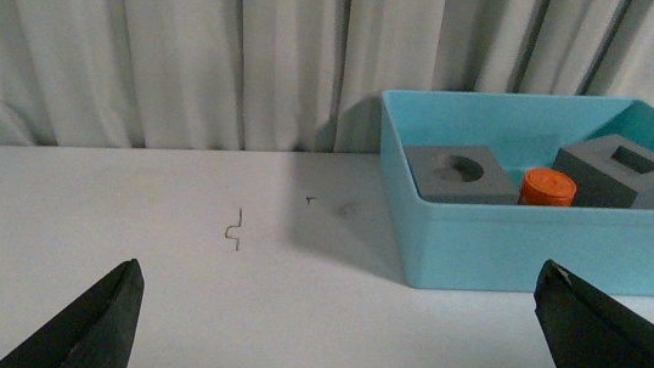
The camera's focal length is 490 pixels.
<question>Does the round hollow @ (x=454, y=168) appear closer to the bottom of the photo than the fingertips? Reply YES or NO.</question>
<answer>NO.</answer>
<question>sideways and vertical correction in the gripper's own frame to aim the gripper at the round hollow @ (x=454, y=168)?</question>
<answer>The in-plane displacement from the gripper axis to the round hollow @ (x=454, y=168) amounts to 16.4 centimeters right and 18.2 centimeters down.</answer>
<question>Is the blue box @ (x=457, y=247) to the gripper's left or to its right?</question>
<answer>Compared with the jaws, the blue box @ (x=457, y=247) is off to the right.</answer>
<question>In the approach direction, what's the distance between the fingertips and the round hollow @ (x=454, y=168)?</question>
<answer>Along the tool axis, the round hollow @ (x=454, y=168) sits beyond the tool tip by 34.9 centimeters.</answer>
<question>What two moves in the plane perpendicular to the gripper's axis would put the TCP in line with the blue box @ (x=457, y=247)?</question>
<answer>The sideways and vertical offset from the gripper's axis to the blue box @ (x=457, y=247) is 13.7 centimeters right and 19.6 centimeters down.</answer>
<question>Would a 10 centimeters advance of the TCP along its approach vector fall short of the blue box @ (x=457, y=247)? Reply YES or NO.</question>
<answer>YES</answer>
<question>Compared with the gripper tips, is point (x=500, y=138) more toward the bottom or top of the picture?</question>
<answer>Point (x=500, y=138) is closer to the top edge than the gripper tips.</answer>
